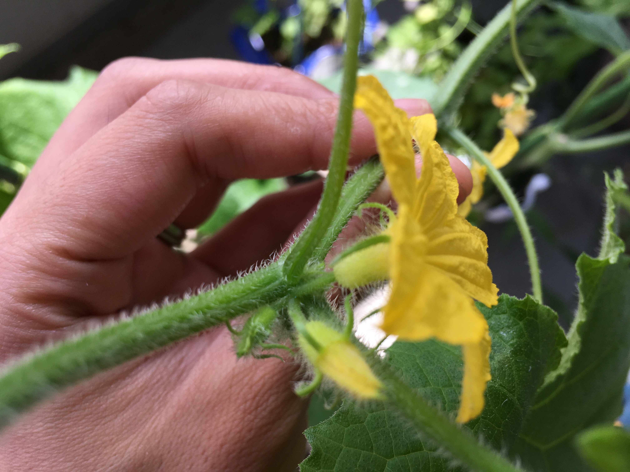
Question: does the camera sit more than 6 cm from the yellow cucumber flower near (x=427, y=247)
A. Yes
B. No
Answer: A

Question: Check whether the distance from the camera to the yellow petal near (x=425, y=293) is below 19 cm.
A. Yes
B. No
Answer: A

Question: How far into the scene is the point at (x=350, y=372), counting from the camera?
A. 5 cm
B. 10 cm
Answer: B

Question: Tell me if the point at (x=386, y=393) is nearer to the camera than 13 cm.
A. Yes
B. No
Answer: A

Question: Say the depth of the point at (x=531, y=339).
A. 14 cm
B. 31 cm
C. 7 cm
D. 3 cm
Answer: A

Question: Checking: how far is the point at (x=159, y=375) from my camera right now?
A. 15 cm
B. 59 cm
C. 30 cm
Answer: A

